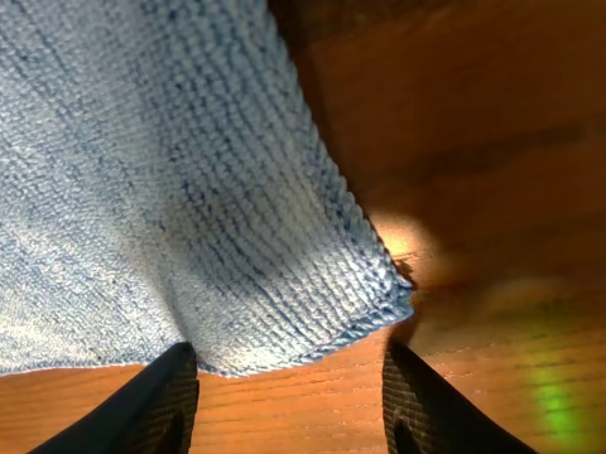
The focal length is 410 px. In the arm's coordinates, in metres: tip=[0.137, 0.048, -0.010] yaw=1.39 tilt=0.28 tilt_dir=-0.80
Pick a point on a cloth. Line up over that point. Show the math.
Cloth: pixel (124, 215)
Spot straight below the gripper: (288, 367)
Error right in the picture ~ -0.033 m
Error up in the picture ~ 0.039 m
Picture right, in the arm's axes = (cos(yaw), sin(yaw)) = (cos(1.39), sin(1.39)) = (0.180, 0.984)
Picture up, in the arm's axes = (-sin(yaw), cos(yaw)) = (-0.984, 0.180)
Move = error right * picture right + error up * picture up = -0.033 * (0.180, 0.984) + 0.039 * (-0.984, 0.180) = (-0.044, -0.025) m
Goal = tip + move = (0.137, 0.048) + (-0.044, -0.025) = (0.093, 0.023) m
Distance to move = sqrt((-0.044)**2 + (-0.025)**2) = 0.051 m
Lined up before the move (within 0.02 m)? 0.051 >= 0.02, so no
